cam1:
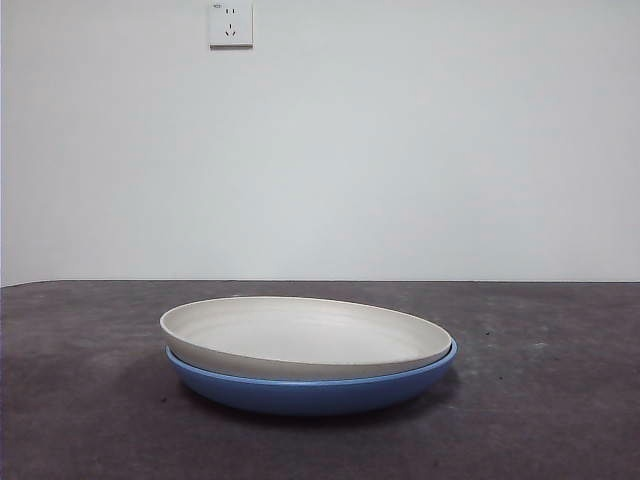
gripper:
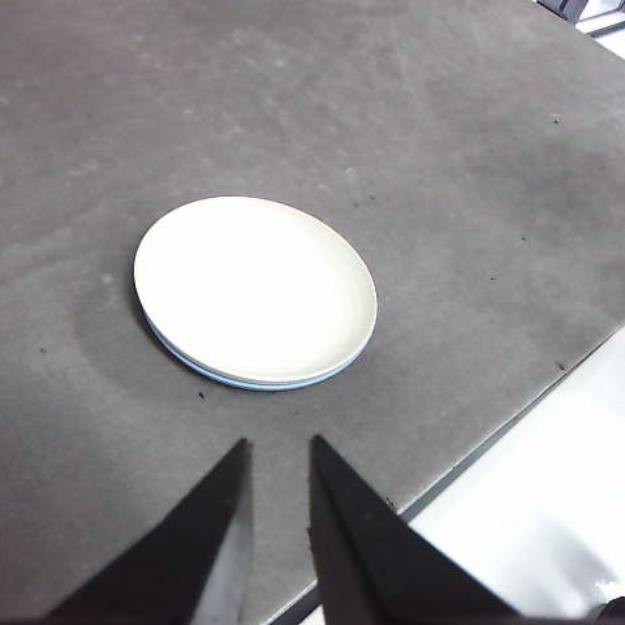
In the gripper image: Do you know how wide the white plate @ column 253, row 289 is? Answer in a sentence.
It's about 20.5 centimetres across.
